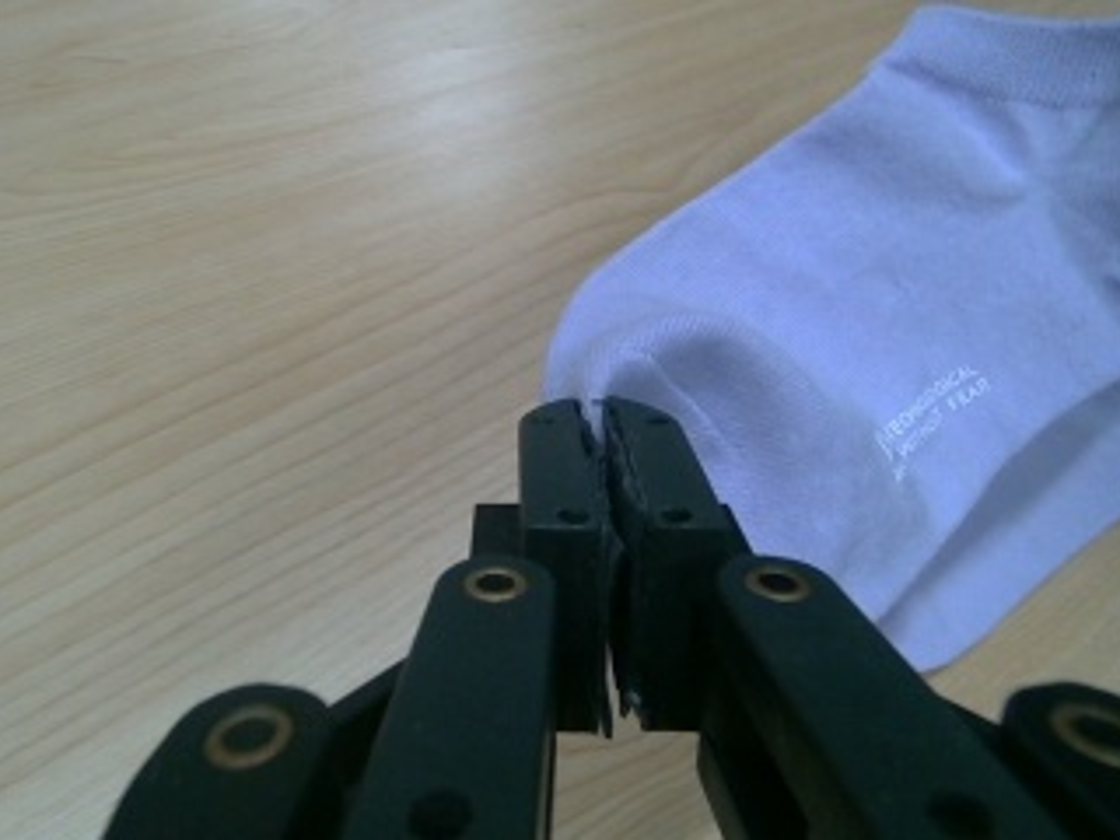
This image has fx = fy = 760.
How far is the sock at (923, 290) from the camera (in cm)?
15.8
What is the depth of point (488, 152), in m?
0.27
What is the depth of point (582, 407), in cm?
10.3
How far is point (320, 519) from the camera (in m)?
0.19
